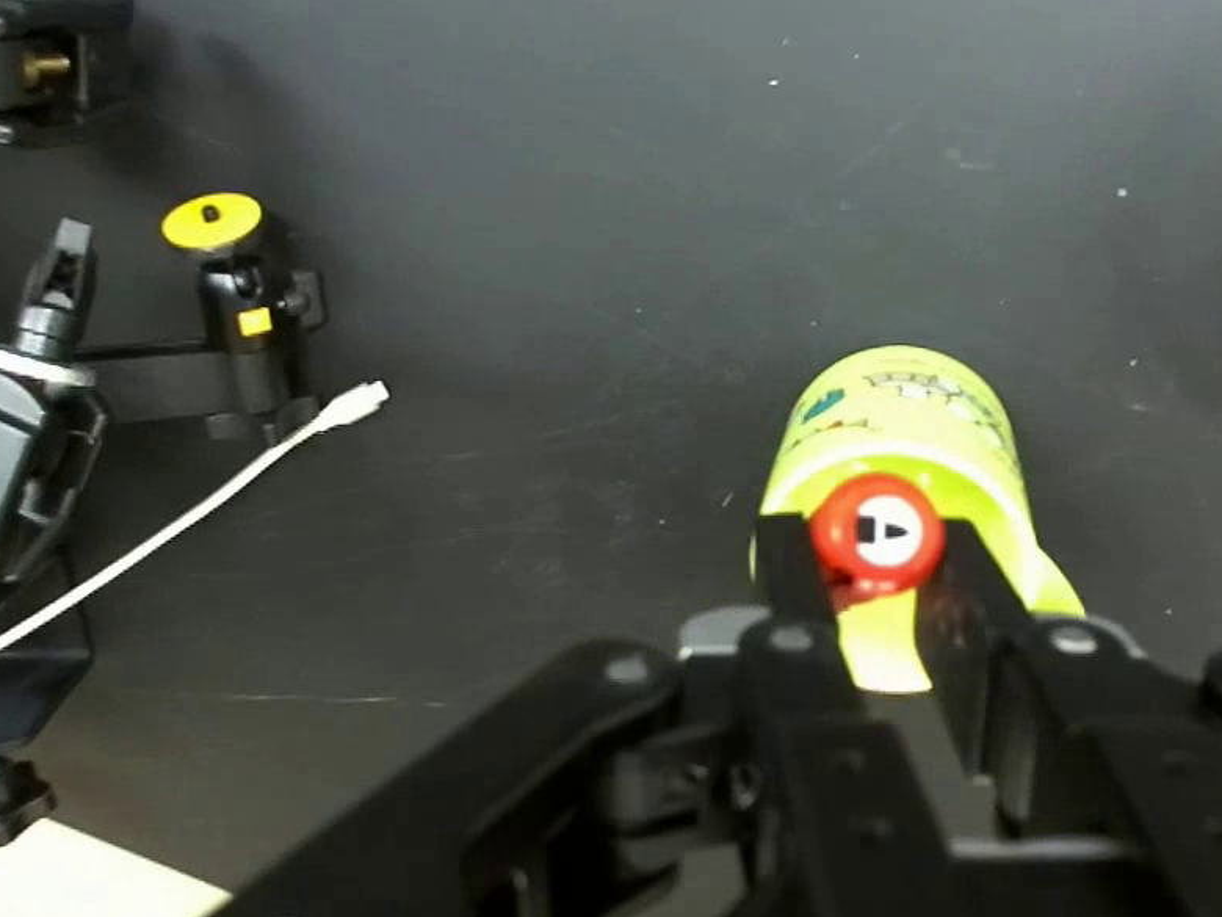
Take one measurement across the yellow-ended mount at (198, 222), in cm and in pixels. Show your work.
True span ≈ 3.6 cm
Edge pixels: (162, 222), (262, 222)
Span in pixels = 262 - 162 = 100 px
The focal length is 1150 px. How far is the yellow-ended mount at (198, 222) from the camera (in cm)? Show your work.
Depth = focal length · true span / span in pixels = 1150 · 3.6 / 100 = 41.4 cm
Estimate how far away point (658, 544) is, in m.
0.471
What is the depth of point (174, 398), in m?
0.438
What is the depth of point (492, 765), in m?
0.104
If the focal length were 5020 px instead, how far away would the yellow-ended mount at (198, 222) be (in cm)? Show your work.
Depth = focal length · true span / span in pixels = 5020 · 3.6 / 100 = 180.7 cm
